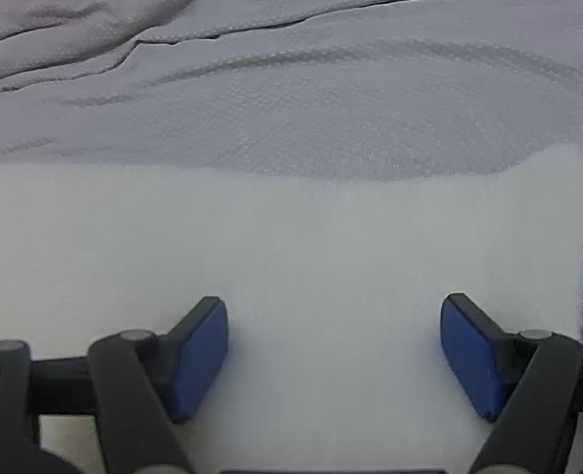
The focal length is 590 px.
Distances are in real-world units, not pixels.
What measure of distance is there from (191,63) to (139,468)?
18.89 inches

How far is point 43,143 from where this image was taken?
0.464m

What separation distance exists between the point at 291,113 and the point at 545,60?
0.610 feet

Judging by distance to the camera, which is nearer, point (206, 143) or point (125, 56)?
point (206, 143)

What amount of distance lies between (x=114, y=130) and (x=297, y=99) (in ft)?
0.503

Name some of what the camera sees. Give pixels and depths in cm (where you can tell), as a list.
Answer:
- grey bed cover (483,63): 38.2 cm
- white fleecy garment (183,252)

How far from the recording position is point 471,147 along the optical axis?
1.081 feet

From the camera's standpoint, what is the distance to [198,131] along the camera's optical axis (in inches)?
16.59

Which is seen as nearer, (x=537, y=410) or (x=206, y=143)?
(x=537, y=410)

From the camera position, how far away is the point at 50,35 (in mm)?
592

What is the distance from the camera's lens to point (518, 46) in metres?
0.385

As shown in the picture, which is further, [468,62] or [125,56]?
[125,56]

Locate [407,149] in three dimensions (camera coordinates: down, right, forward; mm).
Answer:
(-53, 71, 347)

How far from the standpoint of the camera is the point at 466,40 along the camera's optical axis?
39.9 centimetres

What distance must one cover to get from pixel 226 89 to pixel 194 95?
29 mm

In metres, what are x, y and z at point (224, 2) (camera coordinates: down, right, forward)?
(-0.243, -0.073, 0.573)

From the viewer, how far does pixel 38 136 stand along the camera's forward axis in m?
0.476

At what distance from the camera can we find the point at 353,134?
1.218ft
